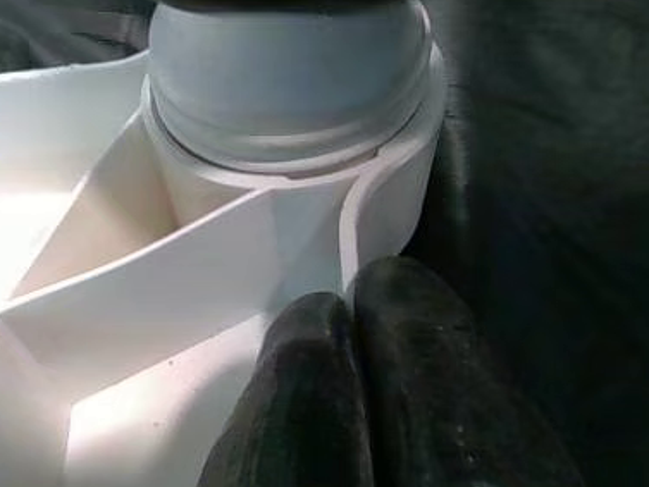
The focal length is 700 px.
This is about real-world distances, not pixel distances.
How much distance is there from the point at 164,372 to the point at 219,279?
0.026 m

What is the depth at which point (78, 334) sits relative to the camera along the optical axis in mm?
126

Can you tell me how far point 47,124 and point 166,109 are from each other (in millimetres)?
57

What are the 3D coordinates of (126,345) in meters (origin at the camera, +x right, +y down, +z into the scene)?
(-0.038, 0.020, 0.132)

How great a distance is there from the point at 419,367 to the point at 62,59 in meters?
0.168

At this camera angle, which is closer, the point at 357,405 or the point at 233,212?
the point at 357,405

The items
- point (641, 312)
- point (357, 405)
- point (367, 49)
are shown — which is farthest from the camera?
point (641, 312)

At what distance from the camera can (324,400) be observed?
6.6 centimetres

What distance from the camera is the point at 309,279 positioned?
123mm

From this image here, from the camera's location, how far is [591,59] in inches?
7.55

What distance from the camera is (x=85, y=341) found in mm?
127

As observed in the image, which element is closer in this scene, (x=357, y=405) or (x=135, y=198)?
(x=357, y=405)

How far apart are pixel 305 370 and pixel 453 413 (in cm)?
1.5

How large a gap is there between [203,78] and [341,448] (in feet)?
0.218

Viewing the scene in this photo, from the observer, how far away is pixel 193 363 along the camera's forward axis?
0.452 feet

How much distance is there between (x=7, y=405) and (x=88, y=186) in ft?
0.145

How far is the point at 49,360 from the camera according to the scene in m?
0.128

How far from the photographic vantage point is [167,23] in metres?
0.105

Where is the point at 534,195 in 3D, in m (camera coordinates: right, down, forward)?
(0.050, -0.011, 0.167)

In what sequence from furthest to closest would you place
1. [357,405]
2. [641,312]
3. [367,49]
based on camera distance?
1. [641,312]
2. [367,49]
3. [357,405]

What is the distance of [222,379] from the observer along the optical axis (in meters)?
0.135

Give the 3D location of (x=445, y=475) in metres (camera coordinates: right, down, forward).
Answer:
(0.010, 0.019, 0.059)
